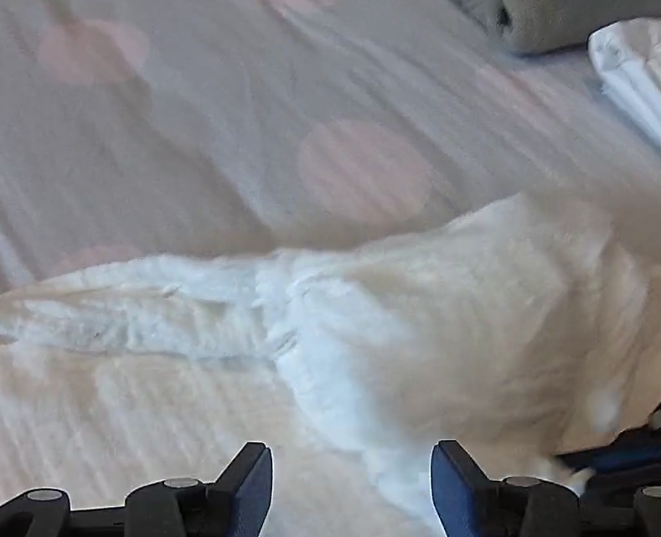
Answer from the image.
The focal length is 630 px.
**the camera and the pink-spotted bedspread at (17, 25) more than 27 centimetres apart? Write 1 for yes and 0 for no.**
1

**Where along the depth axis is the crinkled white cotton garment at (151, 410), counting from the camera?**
20.7 centimetres

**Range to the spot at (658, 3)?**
46.1 centimetres

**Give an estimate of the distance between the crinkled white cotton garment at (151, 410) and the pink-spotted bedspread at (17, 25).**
28.0 centimetres

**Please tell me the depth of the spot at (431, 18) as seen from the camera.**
42.7 centimetres

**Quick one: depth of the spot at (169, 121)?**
31.1 centimetres

